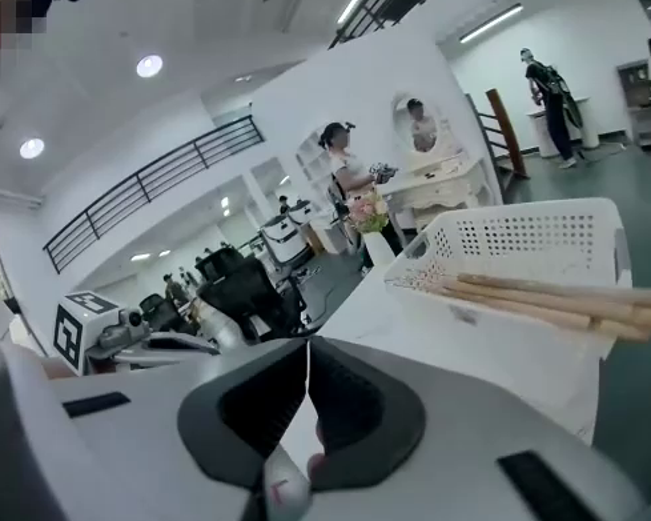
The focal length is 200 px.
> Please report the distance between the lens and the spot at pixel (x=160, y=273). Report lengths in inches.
It's roughly 155.0 inches from the lens.
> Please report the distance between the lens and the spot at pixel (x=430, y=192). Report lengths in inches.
It's roughly 62.1 inches from the lens.
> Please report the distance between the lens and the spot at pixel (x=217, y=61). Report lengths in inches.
It's roughly 114.4 inches from the lens.
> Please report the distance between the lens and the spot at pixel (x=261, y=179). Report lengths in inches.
It's roughly 183.0 inches from the lens.
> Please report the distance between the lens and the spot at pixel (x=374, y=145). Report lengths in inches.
It's roughly 84.3 inches from the lens.
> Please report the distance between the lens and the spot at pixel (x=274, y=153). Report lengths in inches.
It's roughly 165.7 inches from the lens.
